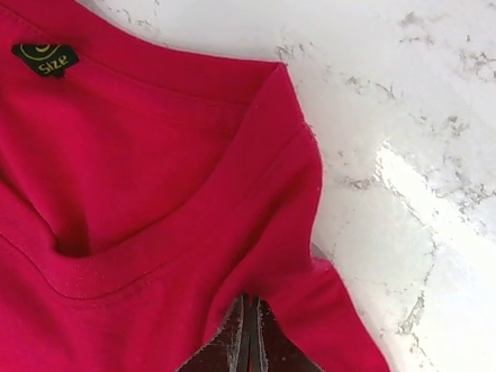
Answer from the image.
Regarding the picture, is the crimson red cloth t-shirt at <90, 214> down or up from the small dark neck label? down
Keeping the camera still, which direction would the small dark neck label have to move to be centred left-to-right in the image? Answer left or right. right
